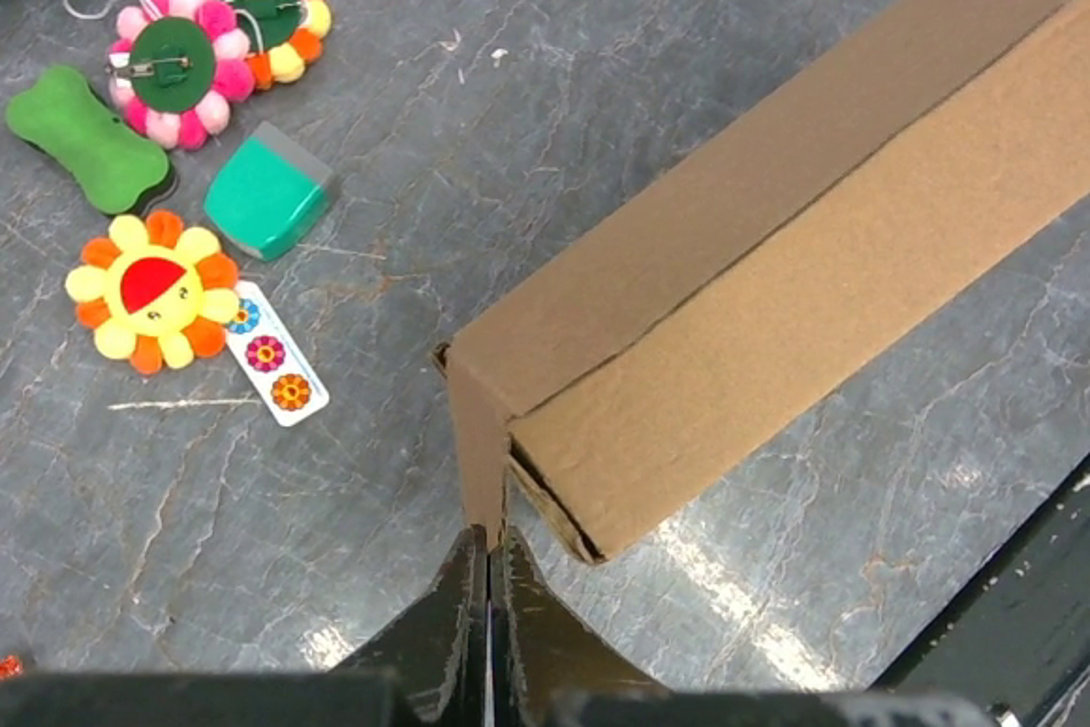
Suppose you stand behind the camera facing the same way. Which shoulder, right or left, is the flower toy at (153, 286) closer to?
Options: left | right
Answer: left
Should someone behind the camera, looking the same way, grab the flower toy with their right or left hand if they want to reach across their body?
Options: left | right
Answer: right
